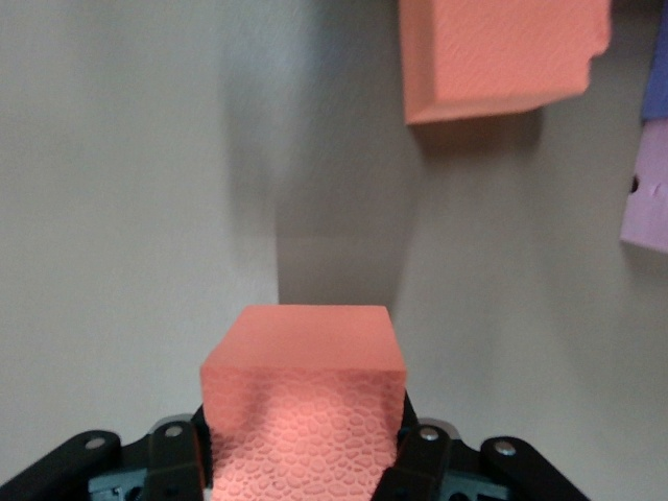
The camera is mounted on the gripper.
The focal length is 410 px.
Measured in 3D, the distance from the spot at column 574, row 273 to the spot at column 114, row 395 is 0.266 m.
Measured in 3D, the distance from the spot at column 254, row 403 to the spot at column 142, row 129 is 0.153 m.
Measured in 3D, the distance from the spot at column 328, row 141 to the spot at column 582, row 325 is 0.170 m.
Judging by eye, the spot at column 574, row 273 is 0.215 m from the camera.
Depth-wise, of the spot at column 114, row 395 and the spot at column 328, row 141, the nearer is the spot at column 328, row 141.
The spot at column 254, row 403 has a depth from the camera of 0.112 m.
In camera coordinates, the spot at column 142, row 129 has a depth of 0.199 m.
Relative to the camera, the spot at column 582, row 325 sits at a depth of 0.221 m.
